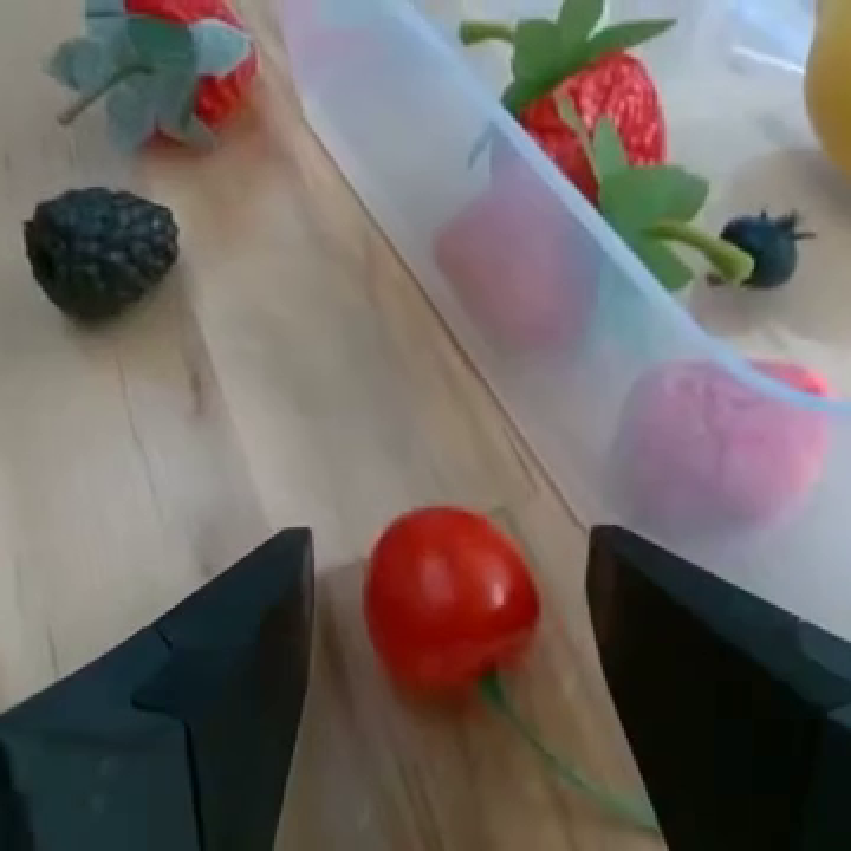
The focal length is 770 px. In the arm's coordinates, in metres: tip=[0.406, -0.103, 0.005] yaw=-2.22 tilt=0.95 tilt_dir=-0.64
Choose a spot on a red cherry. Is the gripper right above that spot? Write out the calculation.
Red cherry: at (447, 599)
Where the gripper would land: (459, 560)
Error right in the image ~ -0.002 m
Error up in the image ~ -0.008 m
Image right, in the arm's axes = (cos(yaw), sin(yaw)) = (cos(-2.22), sin(-2.22)) = (-0.605, -0.797)
Image up, in the arm's axes = (-sin(yaw), cos(yaw)) = (0.797, -0.605)
Move = error right * image right + error up * image up = -0.002 * (-0.605, -0.797) + (-0.008) * (0.797, -0.605) = (-0.005, 0.006) m
Target = tip + move = (0.406, -0.103) + (-0.005, 0.006) = (0.401, -0.097) m
Distance to move = sqrt((-0.005)**2 + 0.006**2) = 0.008 m
Lined up (within 0.02 m)? 0.008 < 0.02, so yes
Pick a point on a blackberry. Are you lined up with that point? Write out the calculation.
Blackberry: at (102, 249)
Where the gripper would land: (459, 560)
Error right in the image ~ -0.061 m
Error up in the image ~ 0.057 m
Image right, in the arm's axes = (cos(yaw), sin(yaw)) = (cos(-2.22), sin(-2.22)) = (-0.605, -0.797)
Image up, in the arm's axes = (-sin(yaw), cos(yaw)) = (0.797, -0.605)
Move = error right * image right + error up * image up = -0.061 * (-0.605, -0.797) + 0.057 * (0.797, -0.605) = (0.082, 0.014) m
Target = tip + move = (0.406, -0.103) + (0.082, 0.014) = (0.488, -0.089) m
Distance to move = sqrt(0.082**2 + 0.014**2) = 0.083 m
Lined up (within 0.02 m)? 0.083 >= 0.02, so no
